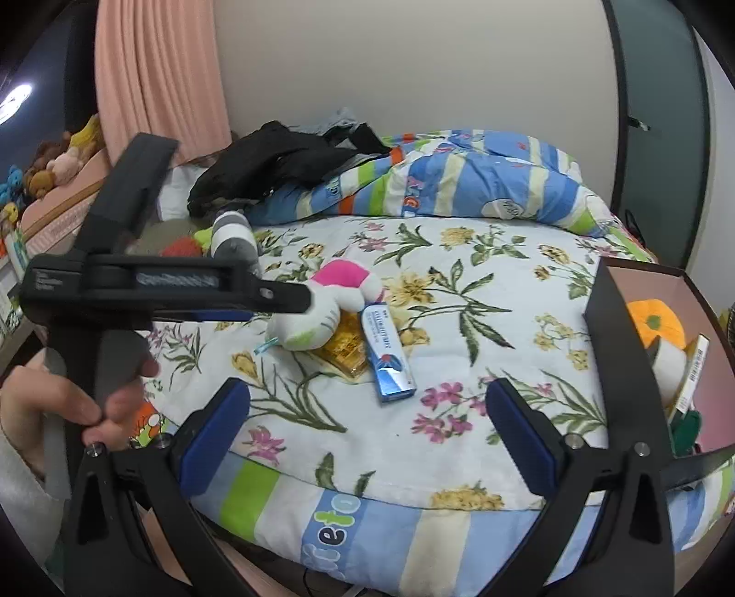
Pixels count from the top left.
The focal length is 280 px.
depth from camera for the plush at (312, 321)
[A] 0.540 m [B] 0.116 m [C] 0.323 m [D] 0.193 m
[C] 0.323 m
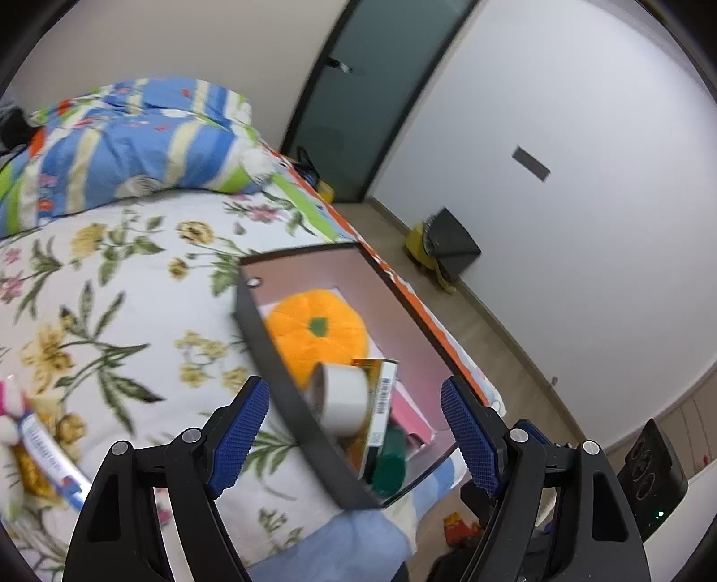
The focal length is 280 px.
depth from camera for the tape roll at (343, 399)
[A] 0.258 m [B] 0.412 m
[A] 0.258 m
